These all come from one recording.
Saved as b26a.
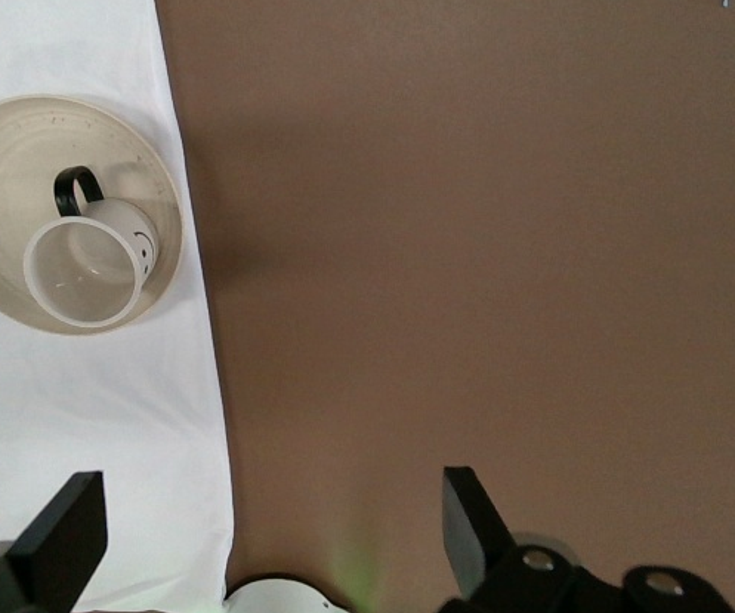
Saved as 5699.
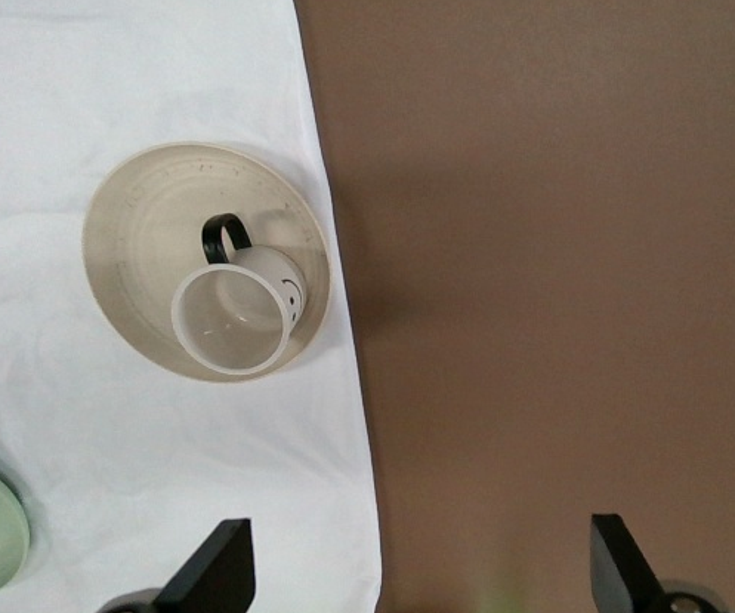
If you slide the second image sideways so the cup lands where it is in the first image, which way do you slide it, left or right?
left
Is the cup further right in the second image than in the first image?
yes
